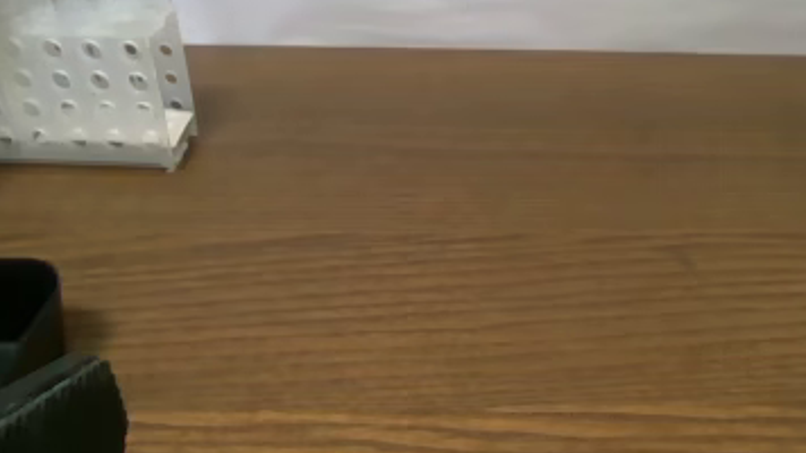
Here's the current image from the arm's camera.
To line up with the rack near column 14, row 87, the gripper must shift left.
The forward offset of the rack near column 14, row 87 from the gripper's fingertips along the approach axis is 13 inches.
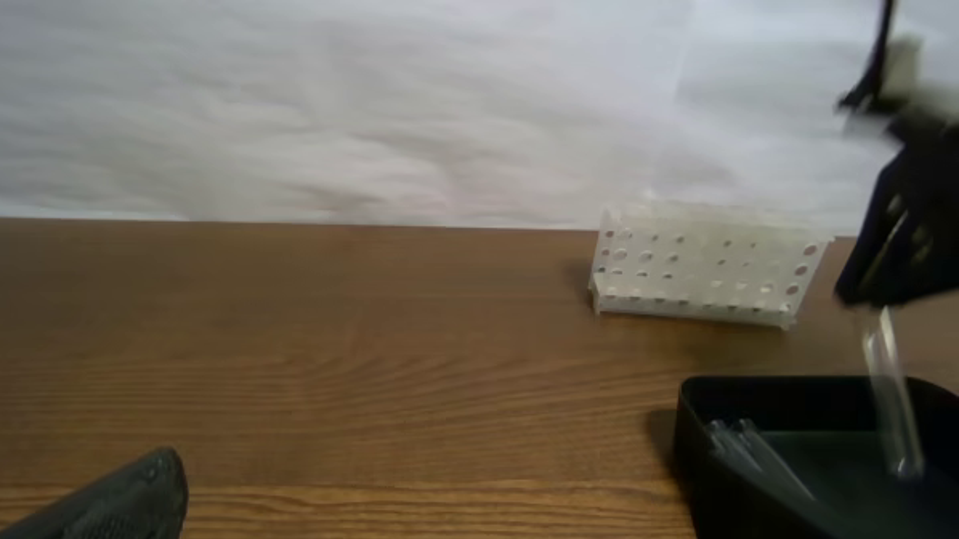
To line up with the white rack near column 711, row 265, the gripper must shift right.
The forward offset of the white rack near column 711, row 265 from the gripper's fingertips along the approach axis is 14 inches.
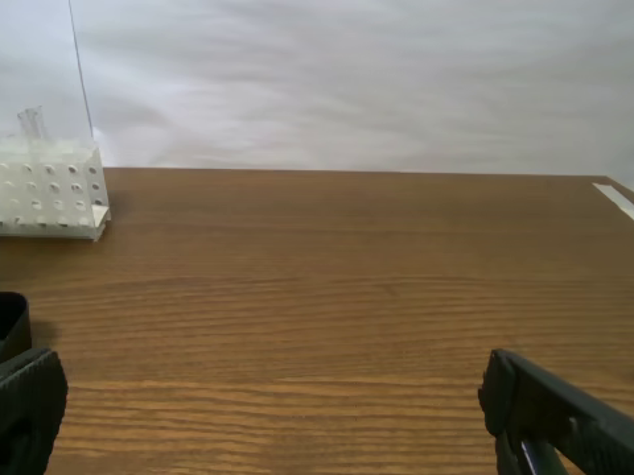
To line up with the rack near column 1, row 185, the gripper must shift left.
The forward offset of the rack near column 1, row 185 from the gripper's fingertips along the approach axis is 13 inches.
